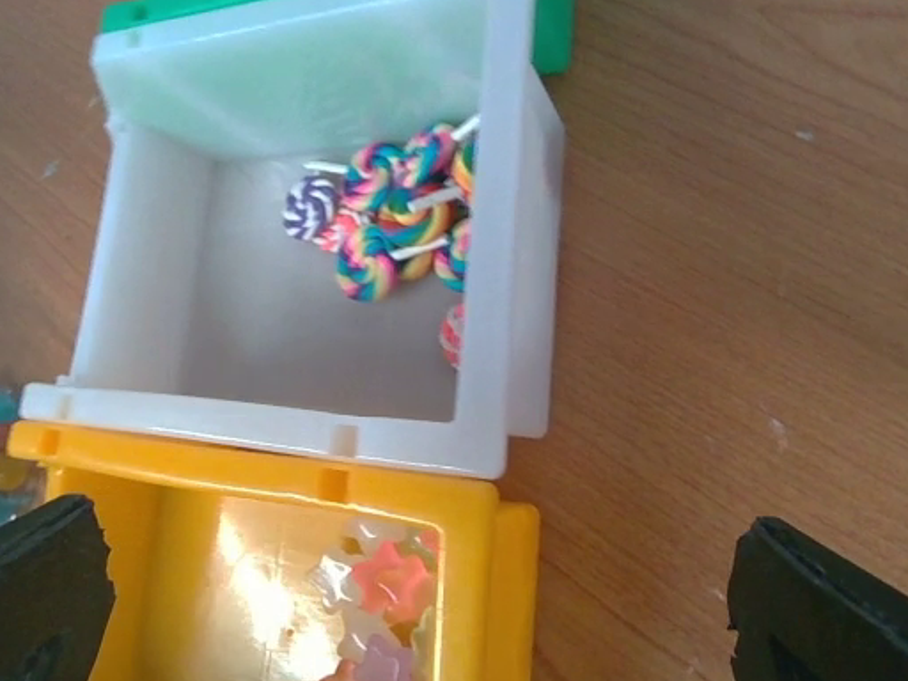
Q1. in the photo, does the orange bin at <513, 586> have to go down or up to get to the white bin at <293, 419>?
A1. up

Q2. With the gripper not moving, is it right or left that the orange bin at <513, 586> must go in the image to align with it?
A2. left

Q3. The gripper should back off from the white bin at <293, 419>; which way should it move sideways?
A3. right

